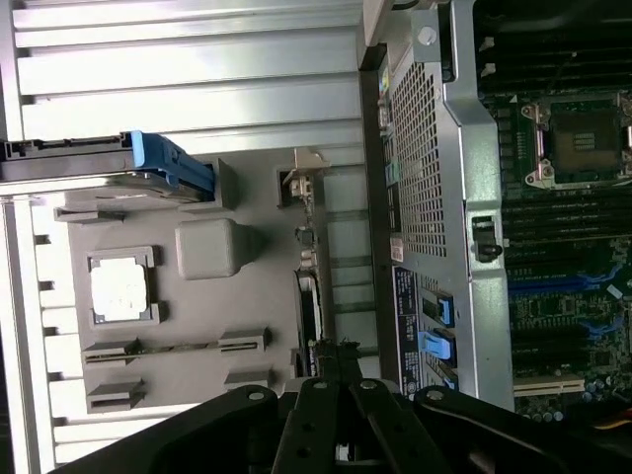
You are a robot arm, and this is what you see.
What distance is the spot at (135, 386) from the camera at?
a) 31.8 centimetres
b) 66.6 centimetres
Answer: a
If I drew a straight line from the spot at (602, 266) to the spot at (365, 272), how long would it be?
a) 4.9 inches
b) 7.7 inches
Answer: b
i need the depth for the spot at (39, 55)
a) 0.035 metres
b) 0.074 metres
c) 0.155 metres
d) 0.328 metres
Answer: d
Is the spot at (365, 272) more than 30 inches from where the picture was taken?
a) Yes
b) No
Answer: b
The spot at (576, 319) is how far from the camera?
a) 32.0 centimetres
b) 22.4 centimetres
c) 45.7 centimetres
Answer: a
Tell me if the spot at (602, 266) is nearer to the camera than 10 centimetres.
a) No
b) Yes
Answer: a
